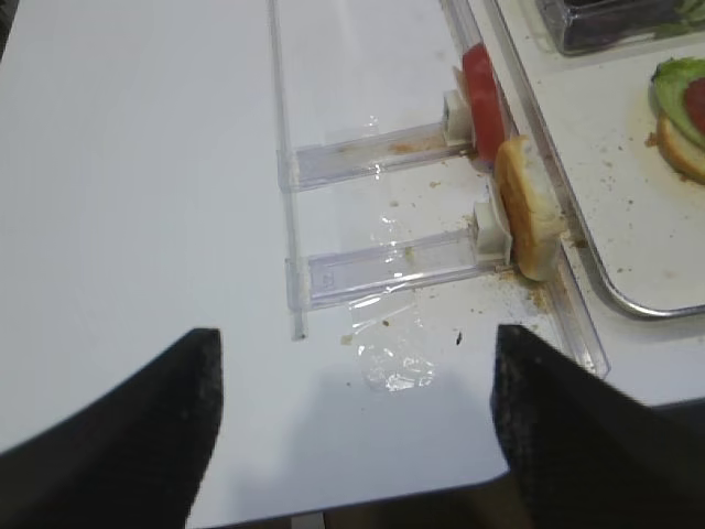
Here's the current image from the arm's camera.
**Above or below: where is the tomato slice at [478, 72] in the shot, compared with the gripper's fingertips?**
In the shot, the tomato slice at [478, 72] is above the gripper's fingertips.

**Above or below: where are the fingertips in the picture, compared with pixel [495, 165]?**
In the picture, the fingertips are below pixel [495, 165].

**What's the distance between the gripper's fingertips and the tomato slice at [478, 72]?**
I estimate 291 millimeters.

